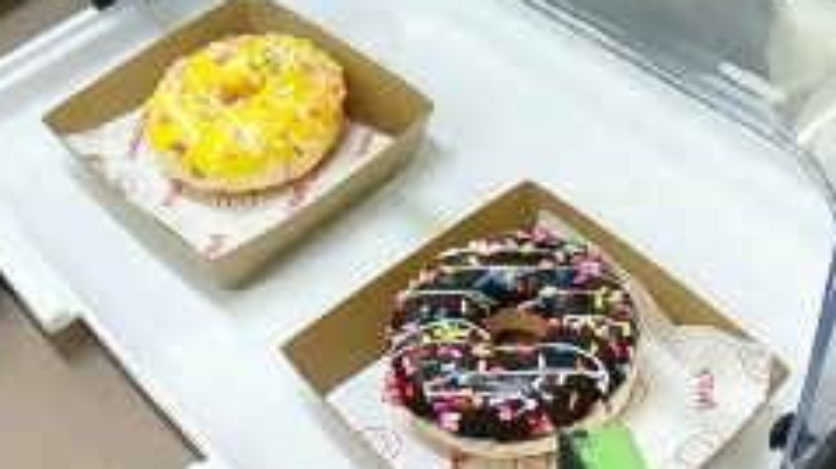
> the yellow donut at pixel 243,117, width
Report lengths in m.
0.090 metres
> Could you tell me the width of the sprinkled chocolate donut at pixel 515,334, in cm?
9.0 centimetres
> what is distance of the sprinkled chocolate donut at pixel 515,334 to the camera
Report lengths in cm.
44.0 centimetres
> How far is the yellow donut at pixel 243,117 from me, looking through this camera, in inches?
22.3 inches
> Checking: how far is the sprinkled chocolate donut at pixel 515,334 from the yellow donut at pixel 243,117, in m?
0.177 metres
